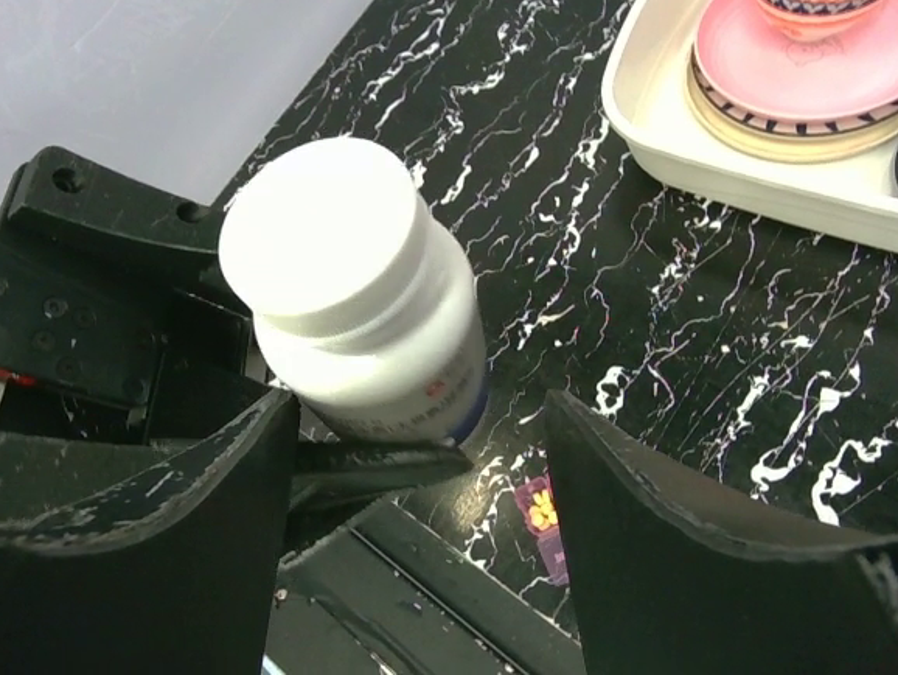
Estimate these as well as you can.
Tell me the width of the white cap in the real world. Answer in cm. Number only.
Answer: 3.8
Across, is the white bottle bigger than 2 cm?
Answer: Yes.
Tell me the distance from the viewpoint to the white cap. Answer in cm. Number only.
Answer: 11.0
